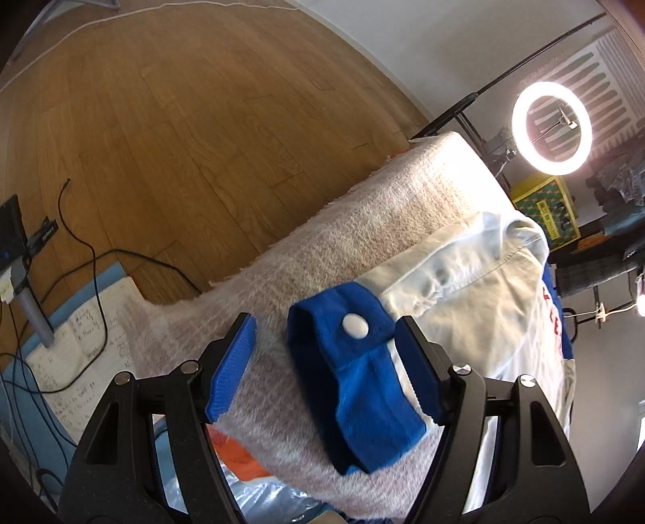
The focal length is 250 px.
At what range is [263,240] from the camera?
468mm

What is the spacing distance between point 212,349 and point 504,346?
22.5 cm

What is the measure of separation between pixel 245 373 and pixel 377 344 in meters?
0.07

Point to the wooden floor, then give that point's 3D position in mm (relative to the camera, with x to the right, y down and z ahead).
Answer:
(169, 121), at (-342, -304, 423)

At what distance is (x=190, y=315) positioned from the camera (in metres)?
0.12

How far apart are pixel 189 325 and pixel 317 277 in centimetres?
7.7

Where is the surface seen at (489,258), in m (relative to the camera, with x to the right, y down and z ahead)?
(0.210, 0.003, 0.260)

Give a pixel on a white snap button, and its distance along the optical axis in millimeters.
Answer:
(355, 326), 114 millimeters

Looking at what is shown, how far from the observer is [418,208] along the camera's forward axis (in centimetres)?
22.2

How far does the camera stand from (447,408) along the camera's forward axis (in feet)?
0.19

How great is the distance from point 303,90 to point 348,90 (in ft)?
0.90

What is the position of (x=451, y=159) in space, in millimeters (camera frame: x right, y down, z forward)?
(206, -154, 334)

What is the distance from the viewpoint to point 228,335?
0.09 meters

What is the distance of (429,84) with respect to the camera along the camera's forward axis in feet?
3.63

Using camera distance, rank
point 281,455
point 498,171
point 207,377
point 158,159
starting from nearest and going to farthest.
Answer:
point 207,377 → point 281,455 → point 158,159 → point 498,171

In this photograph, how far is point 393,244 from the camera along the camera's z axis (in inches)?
7.25

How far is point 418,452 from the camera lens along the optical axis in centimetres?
12.2

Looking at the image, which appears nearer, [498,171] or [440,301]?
[440,301]

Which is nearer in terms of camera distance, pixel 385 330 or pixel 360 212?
pixel 385 330
